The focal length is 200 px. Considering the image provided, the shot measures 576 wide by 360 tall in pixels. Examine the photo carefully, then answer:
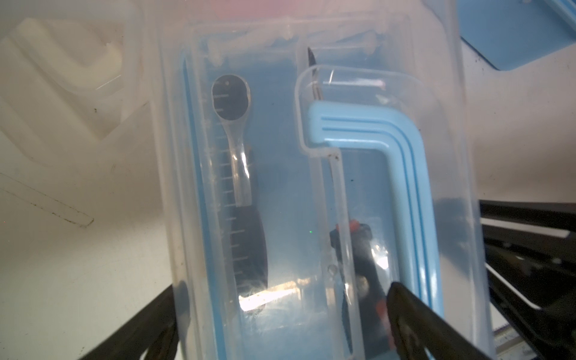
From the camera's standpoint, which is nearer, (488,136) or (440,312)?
(440,312)

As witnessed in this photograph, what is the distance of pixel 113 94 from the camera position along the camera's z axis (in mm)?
189

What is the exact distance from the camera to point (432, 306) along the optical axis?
10.5 cm

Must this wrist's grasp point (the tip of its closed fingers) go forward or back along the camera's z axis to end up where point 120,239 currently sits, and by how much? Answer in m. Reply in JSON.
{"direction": "forward", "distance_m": 0.097}

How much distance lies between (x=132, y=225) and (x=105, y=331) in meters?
0.10

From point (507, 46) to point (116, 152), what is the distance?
1.304ft

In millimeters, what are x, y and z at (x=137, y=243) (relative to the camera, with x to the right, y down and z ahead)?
(-144, 58, 193)

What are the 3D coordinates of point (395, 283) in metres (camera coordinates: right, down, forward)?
(0.048, 0.044, 0.090)

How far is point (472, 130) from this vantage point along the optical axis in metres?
0.23

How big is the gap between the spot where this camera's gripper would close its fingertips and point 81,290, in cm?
22.0

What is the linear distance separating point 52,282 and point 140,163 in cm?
12.9

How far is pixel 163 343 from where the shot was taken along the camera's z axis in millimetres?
80

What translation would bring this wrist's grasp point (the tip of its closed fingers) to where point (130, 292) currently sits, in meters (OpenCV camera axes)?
(-0.150, 0.051, 0.097)

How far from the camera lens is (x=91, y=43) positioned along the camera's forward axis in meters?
0.19

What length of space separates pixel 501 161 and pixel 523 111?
0.06m

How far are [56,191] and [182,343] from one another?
0.19 metres

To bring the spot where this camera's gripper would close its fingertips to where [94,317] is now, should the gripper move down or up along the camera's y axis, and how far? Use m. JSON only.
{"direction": "down", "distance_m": 0.072}

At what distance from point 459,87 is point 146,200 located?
35.4 centimetres

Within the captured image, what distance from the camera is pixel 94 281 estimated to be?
189 millimetres

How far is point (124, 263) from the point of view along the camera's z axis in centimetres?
19.2

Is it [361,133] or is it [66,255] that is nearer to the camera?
[361,133]

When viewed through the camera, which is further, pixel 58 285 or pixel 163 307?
pixel 58 285

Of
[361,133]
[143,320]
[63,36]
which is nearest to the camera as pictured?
[143,320]

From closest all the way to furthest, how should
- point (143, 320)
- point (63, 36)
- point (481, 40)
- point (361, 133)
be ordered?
point (143, 320), point (361, 133), point (63, 36), point (481, 40)

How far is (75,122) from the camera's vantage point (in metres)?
0.19

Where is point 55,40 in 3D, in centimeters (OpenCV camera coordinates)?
(-21.2, -11.8, 18.3)

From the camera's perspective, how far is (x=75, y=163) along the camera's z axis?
0.19 m
